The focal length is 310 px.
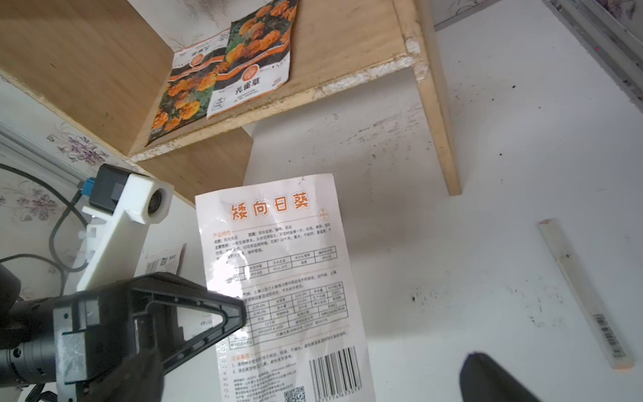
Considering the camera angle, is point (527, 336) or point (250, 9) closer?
point (527, 336)

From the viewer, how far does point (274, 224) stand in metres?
0.237

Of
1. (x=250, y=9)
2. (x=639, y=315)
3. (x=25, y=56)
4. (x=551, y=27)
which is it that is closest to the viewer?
(x=639, y=315)

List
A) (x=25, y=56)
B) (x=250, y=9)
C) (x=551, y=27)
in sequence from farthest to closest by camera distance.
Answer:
(x=250, y=9) > (x=551, y=27) > (x=25, y=56)

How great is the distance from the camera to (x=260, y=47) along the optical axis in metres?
0.370

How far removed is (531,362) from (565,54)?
36.7cm

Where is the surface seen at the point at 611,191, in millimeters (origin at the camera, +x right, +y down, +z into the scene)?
(295, -10, 338)

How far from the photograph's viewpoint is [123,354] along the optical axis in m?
0.203

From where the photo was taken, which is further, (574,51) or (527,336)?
(574,51)

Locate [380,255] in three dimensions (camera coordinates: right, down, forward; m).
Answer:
(0.075, 0.065, 0.416)

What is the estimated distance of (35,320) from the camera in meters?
0.208

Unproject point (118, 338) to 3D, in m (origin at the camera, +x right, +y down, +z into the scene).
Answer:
(-0.134, 0.083, 0.201)

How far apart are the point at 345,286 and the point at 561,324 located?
217 mm

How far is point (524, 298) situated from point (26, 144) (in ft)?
3.551

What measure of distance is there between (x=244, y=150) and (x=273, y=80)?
339mm

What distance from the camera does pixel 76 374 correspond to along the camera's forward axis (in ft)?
0.602

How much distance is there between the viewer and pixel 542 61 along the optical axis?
0.439 m

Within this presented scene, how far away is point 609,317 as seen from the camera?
11.59 inches

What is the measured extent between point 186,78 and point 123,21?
127mm

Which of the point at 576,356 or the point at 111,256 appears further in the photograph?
the point at 576,356

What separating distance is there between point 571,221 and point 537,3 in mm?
343

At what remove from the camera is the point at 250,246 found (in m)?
0.232

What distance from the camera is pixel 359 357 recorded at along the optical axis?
24.2cm
